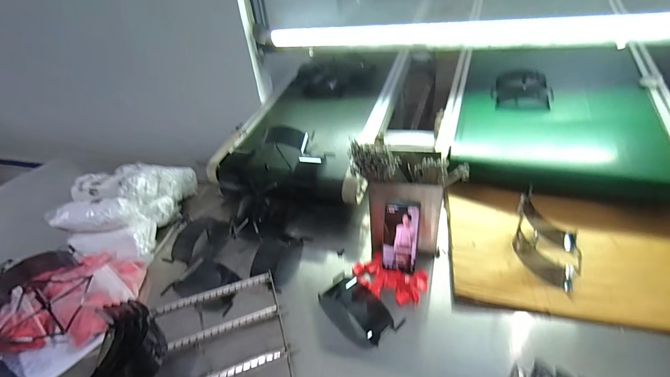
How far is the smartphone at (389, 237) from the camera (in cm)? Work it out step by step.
Edge pixels: (404, 203), (400, 270)
Real size parallel to the image plane ≈ 14.6 cm
Size in the image = √((404 − 400)² + (270 − 203)²) = 67 px
Focal length ≈ 310 px
Distance = focal length × real size ÷ size in the image = 310 × 14.6 ÷ 67 = 67.6 cm
